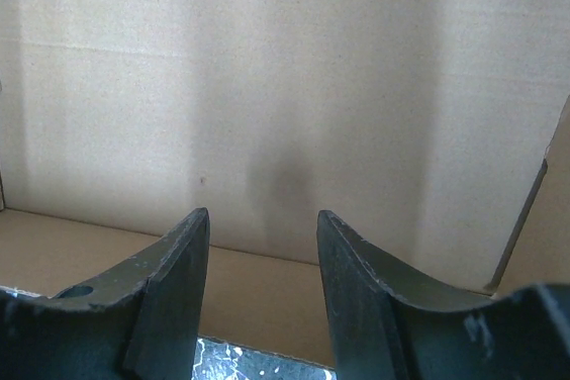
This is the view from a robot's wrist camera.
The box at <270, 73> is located 0.061 metres from the end effector's fingertips.
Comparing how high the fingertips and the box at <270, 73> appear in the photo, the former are lower.
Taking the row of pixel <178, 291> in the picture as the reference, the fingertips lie above it.
